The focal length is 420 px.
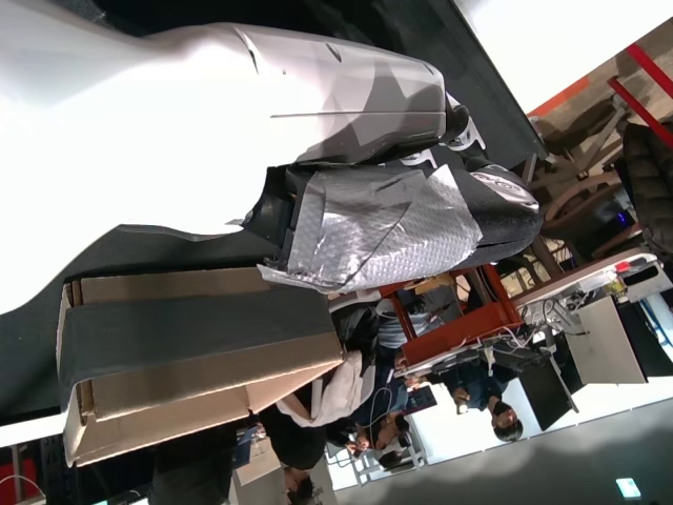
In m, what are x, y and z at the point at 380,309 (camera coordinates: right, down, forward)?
(0.124, 0.210, 1.515)

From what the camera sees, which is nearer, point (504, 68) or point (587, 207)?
point (504, 68)

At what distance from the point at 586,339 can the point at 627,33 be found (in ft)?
4.475

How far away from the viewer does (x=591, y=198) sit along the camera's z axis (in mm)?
1464

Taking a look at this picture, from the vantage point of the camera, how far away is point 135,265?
223 millimetres

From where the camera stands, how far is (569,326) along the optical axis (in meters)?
1.408

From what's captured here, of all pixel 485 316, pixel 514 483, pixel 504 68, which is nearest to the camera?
pixel 504 68

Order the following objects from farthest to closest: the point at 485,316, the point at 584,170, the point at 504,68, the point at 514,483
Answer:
the point at 514,483 → the point at 584,170 → the point at 485,316 → the point at 504,68

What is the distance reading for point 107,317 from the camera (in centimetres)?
20.8

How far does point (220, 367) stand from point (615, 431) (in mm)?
4110

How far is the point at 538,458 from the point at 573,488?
310 millimetres

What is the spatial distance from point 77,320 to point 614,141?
1804 mm

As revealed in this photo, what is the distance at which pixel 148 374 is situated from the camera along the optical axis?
0.676 ft

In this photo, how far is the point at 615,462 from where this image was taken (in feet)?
10.814

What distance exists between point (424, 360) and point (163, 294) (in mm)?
1042

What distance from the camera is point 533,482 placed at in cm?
344.8

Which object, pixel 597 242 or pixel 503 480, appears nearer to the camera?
pixel 597 242

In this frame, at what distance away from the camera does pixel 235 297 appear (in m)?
0.254

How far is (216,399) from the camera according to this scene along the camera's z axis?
1.239 ft

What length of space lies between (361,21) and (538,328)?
4.615ft

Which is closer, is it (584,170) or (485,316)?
(485,316)

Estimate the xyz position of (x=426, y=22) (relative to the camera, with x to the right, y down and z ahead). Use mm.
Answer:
(28, -81, 146)

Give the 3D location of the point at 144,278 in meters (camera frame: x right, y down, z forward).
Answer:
(-0.111, 0.014, 0.228)
